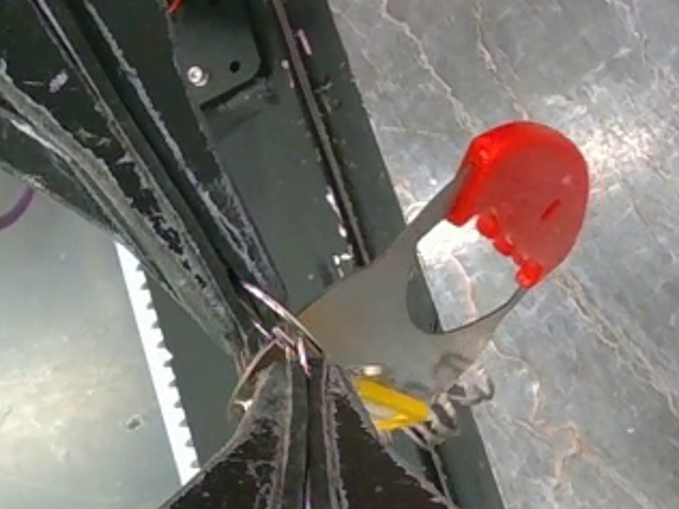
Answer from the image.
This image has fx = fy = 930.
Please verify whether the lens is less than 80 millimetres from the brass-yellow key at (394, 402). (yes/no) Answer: no
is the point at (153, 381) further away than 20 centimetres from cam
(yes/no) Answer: yes
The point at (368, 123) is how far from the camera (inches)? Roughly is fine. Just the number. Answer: 18
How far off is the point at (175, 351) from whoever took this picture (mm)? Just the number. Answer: 483
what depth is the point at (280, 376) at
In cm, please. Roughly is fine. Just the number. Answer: 13
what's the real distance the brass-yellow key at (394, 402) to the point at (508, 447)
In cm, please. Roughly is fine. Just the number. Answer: 25
